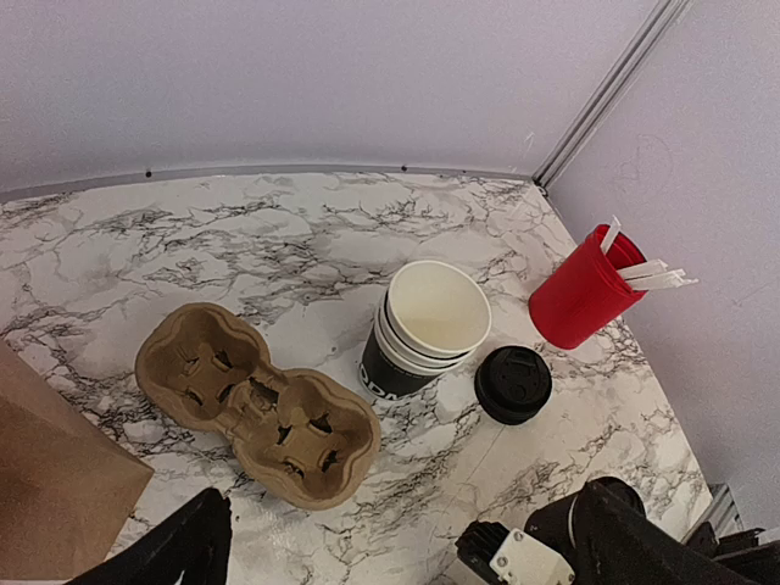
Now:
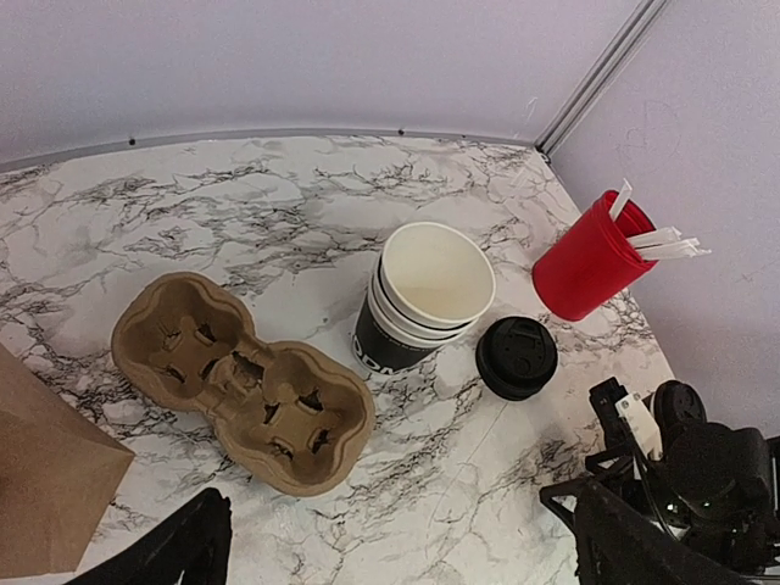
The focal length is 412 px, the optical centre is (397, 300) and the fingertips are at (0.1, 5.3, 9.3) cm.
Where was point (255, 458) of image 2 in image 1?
[271, 474]
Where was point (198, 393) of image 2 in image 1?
[216, 414]
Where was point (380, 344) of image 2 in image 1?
[386, 372]
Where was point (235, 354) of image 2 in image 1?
[252, 379]
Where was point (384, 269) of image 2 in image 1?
[390, 304]
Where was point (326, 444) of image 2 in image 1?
[334, 463]
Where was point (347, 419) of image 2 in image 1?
[355, 440]
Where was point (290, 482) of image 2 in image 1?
[303, 496]
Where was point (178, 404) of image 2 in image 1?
[199, 424]
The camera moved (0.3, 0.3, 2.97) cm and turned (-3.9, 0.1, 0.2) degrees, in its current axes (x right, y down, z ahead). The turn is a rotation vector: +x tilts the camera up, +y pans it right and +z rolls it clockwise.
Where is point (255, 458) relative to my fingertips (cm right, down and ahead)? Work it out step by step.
Match in image 1: (271, 474)
Lens distortion: large, but it has little effect on this depth
Corrected for the turn = (271, 474) rotated by (3.9, -0.1, -0.2) degrees = (274, 442)
Shift in x = 274 - 255 = 19 px
Pixels from centre = 274 - 397 = -123 px
Depth = (focal length * move right - pixels from centre * move ahead) / shift = (412 * 0.3 - (-123) * 2.97) / 19 = (123.6 - (-365.31)) / 19 = 488.91 / 19 = 25.7 cm
Right of the camera ≈ -9.7 cm
Down from the camera ≈ 10.8 cm
From the fingertips = (right, down, depth) - fingertips = (-9.7, 10.8, 25.7) - (0.1, 5.3, 9.3) = (-9.8, 5.5, 16.4) cm
Between the fingers? no
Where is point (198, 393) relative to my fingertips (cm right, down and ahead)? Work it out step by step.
Match in image 1: (216, 414)
Lens distortion: too large to triangulate
Depth ≈ 30.2 cm
Right of the camera ≈ -16.2 cm
Down from the camera ≈ 7.5 cm
From the fingertips = (right, down, depth) - fingertips = (-16.2, 7.5, 30.2) - (0.1, 5.3, 9.3) = (-16.3, 2.2, 20.9) cm
Between the fingers? no
